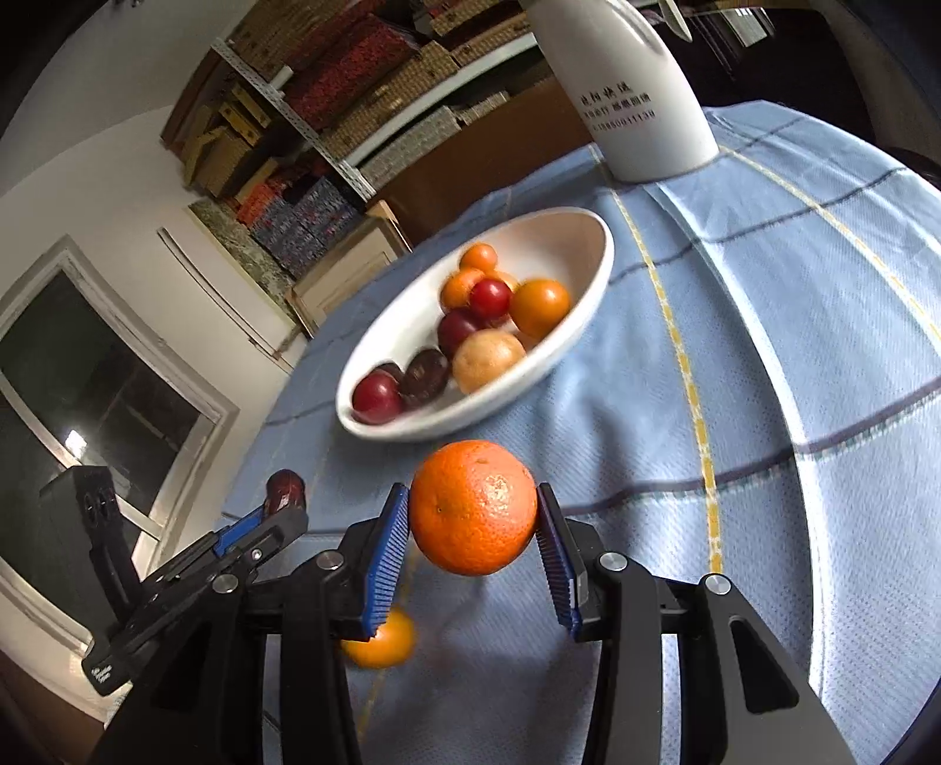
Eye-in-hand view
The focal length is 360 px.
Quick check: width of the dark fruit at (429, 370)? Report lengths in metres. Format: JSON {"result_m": 0.044}
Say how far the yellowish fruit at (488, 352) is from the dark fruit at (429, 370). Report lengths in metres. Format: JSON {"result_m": 0.064}
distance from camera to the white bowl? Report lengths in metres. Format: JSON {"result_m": 0.277}
